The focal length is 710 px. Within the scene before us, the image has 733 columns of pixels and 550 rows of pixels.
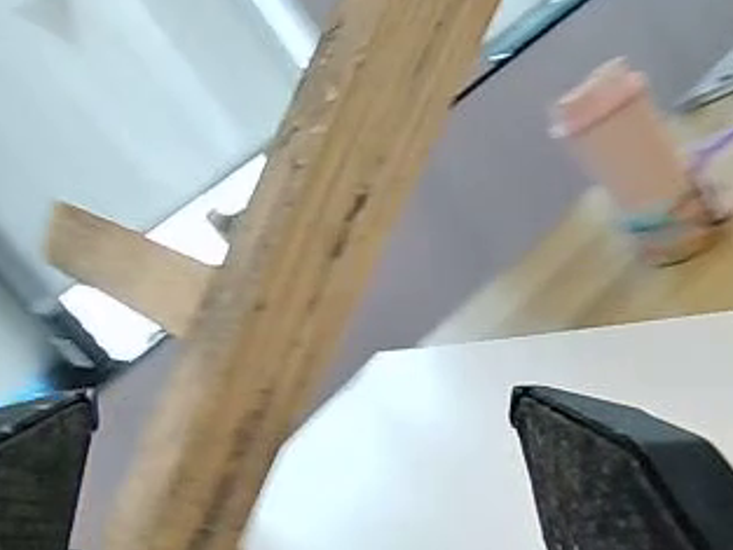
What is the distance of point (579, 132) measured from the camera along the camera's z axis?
0.71 meters

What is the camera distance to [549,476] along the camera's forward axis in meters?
0.09

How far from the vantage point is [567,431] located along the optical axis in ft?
0.28

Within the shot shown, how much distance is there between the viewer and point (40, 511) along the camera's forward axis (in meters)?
0.08

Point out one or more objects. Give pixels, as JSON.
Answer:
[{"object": "lifted leg", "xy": [314, 223]}]

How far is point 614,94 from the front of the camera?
2.291 feet

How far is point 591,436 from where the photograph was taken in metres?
0.08
